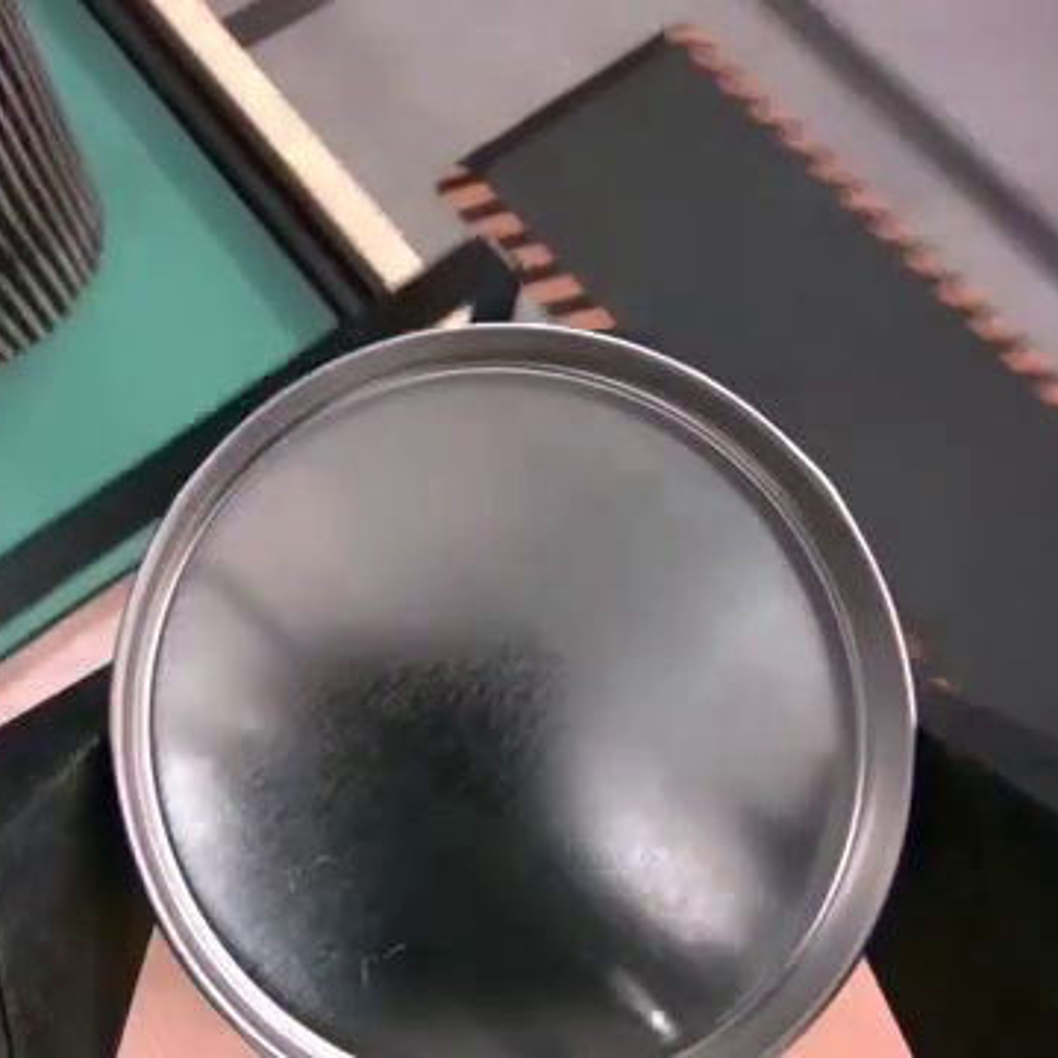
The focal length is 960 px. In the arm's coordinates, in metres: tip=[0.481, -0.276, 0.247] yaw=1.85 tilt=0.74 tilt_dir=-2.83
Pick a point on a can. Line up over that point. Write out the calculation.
Can: at (512, 692)
Going straight down, the gripper lands at: (518, 689)
Error right in the picture ~ -0.003 m
Error up in the picture ~ -0.005 m
Picture right, in the arm's axes = (cos(yaw), sin(yaw)) = (cos(1.85), sin(1.85)) = (-0.276, 0.961)
Picture up, in the arm's axes = (-sin(yaw), cos(yaw)) = (-0.961, -0.276)
Move = error right * picture right + error up * picture up = -0.003 * (-0.276, 0.961) + (-0.005) * (-0.961, -0.276) = (0.006, -0.002) m
Target = tip + move = (0.481, -0.276) + (0.006, -0.002) = (0.487, -0.278) m
Distance to move = sqrt(0.006**2 + (-0.002)**2) = 0.006 m
Lined up before moving (within 0.02 m)? 0.006 < 0.02, so yes
